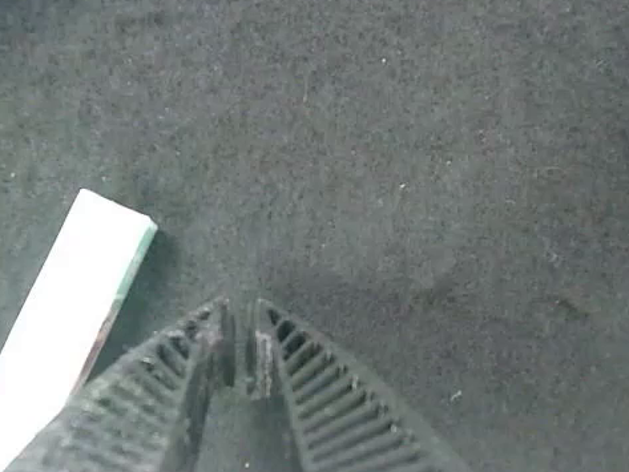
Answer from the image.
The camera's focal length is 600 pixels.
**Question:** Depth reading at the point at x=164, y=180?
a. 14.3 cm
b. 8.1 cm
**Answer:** a. 14.3 cm

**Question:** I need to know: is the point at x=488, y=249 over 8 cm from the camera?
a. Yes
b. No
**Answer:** a. Yes

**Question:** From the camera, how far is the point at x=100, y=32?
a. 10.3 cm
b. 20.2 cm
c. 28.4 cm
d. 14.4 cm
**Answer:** d. 14.4 cm

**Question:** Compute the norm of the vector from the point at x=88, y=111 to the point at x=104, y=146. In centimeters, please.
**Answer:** 1.0 cm

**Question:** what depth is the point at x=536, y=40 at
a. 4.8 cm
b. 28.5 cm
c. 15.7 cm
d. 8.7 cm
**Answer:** c. 15.7 cm

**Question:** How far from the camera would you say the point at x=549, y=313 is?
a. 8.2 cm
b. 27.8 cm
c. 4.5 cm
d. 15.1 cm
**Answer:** d. 15.1 cm

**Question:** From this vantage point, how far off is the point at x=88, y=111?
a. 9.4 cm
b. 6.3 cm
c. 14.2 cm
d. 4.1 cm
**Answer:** c. 14.2 cm

